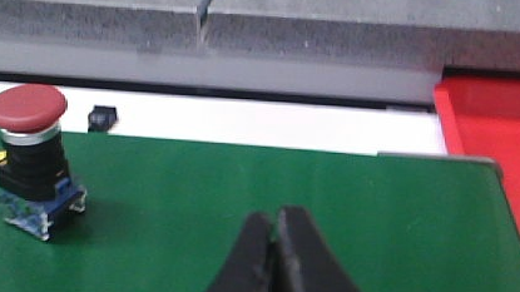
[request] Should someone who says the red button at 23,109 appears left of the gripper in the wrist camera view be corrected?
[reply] no
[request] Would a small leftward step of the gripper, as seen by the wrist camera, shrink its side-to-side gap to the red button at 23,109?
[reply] yes
